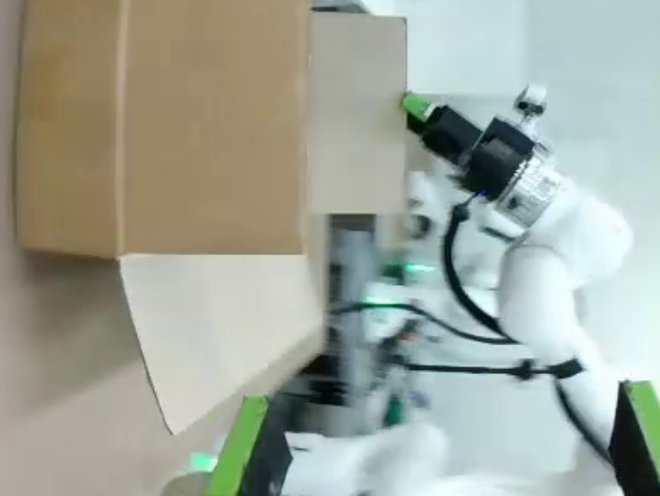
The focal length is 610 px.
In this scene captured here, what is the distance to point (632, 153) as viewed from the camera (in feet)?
9.857

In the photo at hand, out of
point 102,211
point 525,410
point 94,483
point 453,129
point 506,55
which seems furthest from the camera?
point 525,410

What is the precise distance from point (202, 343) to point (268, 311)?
0.438 ft

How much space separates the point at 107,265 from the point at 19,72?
194 mm

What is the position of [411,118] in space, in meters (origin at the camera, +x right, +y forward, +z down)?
(0.099, 0.740, -0.161)

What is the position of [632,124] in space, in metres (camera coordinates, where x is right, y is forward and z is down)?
(1.622, 2.986, -0.671)

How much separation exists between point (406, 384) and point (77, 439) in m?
2.123

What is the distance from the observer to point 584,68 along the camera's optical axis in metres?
3.049

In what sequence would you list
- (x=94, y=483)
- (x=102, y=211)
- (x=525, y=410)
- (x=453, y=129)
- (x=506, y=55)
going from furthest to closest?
(x=525, y=410) > (x=506, y=55) > (x=453, y=129) > (x=94, y=483) > (x=102, y=211)

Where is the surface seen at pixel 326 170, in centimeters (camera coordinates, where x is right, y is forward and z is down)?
(-0.5, 78.4, -9.9)

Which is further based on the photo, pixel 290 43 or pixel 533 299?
pixel 533 299

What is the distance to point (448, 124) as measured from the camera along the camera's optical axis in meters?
0.695

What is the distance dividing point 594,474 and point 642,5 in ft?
9.828

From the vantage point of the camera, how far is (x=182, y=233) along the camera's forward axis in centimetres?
40.0

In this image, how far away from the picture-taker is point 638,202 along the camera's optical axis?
301.6 centimetres

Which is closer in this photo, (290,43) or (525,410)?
(290,43)

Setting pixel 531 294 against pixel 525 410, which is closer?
pixel 531 294

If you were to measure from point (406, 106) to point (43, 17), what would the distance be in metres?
0.468

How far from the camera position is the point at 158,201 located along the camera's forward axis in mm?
395

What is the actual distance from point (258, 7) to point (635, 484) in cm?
36.5

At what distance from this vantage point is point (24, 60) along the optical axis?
40.4cm

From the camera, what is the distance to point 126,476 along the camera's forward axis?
22.01 inches

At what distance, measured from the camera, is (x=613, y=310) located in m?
3.120
